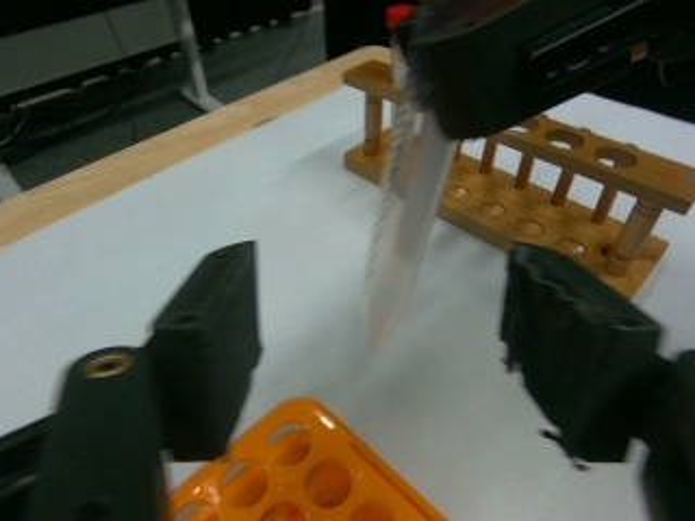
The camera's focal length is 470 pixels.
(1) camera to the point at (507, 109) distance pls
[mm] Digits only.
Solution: 101
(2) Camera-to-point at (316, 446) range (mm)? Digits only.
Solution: 188
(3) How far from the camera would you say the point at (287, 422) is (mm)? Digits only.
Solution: 195
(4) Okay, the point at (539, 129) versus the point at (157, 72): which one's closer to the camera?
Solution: point at (539, 129)
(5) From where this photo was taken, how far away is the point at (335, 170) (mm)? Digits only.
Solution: 413
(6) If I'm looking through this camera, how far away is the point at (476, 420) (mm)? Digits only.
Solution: 246
